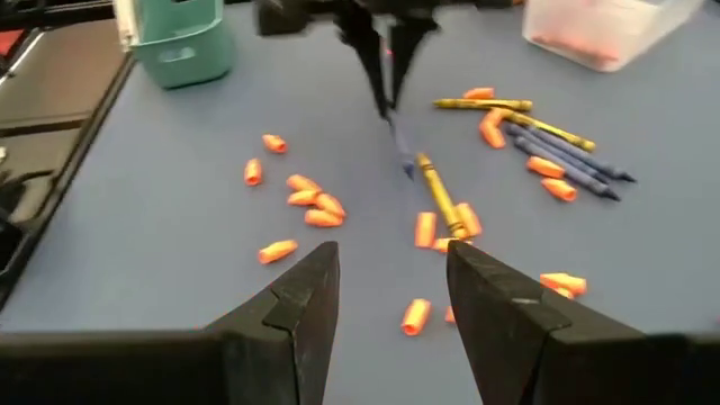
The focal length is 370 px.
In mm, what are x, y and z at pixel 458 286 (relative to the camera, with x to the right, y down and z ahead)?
(26, 22, 95)

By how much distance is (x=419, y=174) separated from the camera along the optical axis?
1.007ft

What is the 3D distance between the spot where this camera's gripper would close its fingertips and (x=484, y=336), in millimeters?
34

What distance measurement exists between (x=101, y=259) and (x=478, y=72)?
0.390m

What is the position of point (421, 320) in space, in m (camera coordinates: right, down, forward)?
(0.038, 0.073, 0.224)

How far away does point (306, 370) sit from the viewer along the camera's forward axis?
68 mm

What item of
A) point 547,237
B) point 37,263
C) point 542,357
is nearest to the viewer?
point 542,357

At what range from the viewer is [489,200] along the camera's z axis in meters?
0.284

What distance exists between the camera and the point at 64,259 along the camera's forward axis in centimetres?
28.5

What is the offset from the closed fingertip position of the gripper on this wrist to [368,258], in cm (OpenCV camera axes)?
(-0.4, 2.2, 15.3)

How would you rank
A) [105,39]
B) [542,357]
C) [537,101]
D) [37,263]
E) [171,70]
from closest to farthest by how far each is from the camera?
[542,357] < [37,263] < [537,101] < [171,70] < [105,39]

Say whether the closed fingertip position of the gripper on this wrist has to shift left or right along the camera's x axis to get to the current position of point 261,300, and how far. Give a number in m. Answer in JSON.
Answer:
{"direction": "left", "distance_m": 0.029}

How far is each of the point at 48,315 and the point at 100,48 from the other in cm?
269.2

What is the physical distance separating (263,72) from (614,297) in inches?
15.62

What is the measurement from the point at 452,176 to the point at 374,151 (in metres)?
0.073

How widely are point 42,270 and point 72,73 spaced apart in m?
2.482

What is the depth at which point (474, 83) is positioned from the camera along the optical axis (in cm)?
37.7

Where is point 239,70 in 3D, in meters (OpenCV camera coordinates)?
(-0.143, -0.156, 0.433)

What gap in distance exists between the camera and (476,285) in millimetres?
85

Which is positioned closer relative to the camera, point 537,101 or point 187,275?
point 187,275

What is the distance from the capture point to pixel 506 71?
38.5cm

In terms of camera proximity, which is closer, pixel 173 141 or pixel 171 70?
pixel 173 141

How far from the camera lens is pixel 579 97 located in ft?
1.147

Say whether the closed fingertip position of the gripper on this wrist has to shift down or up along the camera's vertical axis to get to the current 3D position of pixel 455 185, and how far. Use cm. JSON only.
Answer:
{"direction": "up", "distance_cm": 3.2}

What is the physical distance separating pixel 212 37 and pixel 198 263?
0.251 meters

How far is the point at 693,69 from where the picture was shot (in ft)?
1.183

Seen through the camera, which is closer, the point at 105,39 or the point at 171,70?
the point at 171,70
